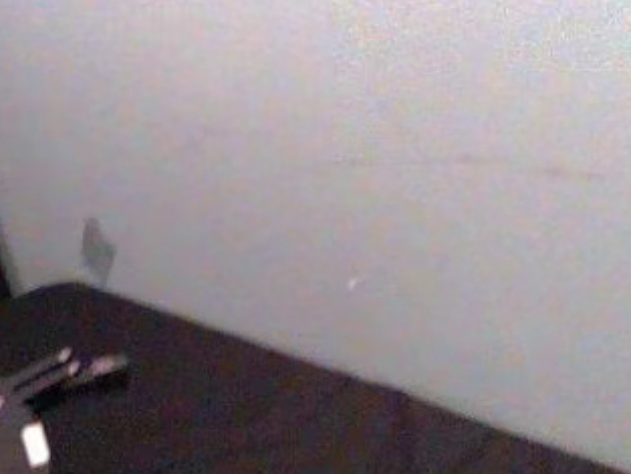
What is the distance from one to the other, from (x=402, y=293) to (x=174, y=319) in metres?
0.257

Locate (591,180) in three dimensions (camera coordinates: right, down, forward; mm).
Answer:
(140, -28, 435)

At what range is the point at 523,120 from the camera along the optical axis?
1.465 feet

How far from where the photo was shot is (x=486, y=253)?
49.3 centimetres

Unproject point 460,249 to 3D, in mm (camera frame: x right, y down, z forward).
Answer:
(87, 8, 503)

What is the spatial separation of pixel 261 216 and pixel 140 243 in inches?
6.98

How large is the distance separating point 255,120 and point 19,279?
1.657 ft

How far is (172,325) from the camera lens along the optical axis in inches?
27.89

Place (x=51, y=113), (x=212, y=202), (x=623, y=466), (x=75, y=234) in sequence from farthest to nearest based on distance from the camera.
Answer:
(x=75, y=234) → (x=51, y=113) → (x=212, y=202) → (x=623, y=466)

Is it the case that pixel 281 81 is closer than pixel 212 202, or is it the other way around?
pixel 281 81

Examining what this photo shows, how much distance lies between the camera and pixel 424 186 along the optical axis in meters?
0.504

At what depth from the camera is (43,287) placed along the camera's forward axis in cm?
83.1

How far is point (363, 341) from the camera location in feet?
1.934

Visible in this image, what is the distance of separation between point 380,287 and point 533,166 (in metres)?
0.147

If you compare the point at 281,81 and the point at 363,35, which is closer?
the point at 363,35

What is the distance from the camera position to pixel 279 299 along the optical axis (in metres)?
0.634

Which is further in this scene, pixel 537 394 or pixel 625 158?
pixel 537 394

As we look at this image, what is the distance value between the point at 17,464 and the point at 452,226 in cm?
29.5

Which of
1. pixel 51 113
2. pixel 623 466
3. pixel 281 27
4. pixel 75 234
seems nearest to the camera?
pixel 623 466

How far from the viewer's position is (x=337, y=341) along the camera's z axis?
1.993ft

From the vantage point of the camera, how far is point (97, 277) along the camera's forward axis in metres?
0.813

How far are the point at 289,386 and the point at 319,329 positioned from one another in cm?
5.1

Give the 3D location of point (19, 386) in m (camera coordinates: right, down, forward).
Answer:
(-0.142, 0.071, 0.363)
